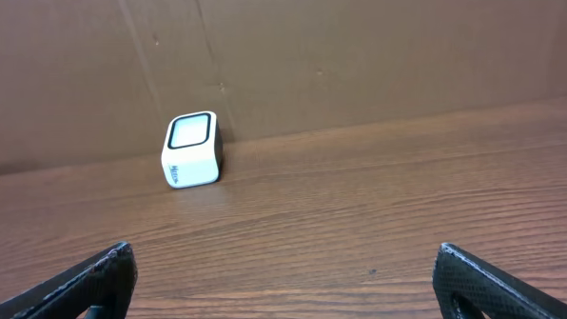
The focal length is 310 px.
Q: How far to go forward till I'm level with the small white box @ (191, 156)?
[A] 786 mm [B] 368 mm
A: B
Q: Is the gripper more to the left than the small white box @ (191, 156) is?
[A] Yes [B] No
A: B
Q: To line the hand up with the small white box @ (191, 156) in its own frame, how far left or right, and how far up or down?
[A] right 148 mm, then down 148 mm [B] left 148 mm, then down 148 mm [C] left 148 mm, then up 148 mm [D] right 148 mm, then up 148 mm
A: B
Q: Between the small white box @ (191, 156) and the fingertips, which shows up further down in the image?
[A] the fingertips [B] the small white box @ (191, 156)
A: A
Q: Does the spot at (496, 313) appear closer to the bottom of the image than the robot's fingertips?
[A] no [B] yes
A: B
